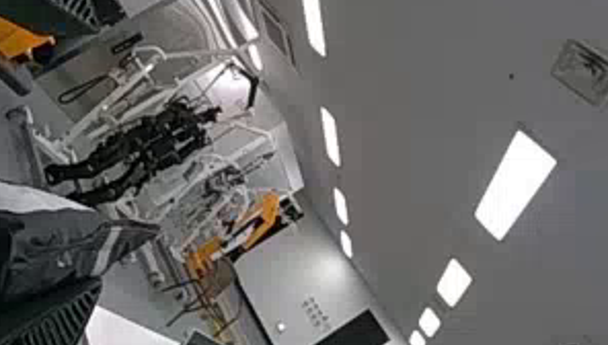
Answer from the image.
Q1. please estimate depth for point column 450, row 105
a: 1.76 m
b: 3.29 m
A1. b

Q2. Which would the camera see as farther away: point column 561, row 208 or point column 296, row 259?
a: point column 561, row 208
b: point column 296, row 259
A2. b

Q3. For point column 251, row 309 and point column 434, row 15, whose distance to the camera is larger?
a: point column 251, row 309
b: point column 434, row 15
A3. a

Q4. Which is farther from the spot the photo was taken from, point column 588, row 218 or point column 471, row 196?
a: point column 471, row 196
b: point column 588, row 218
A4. a

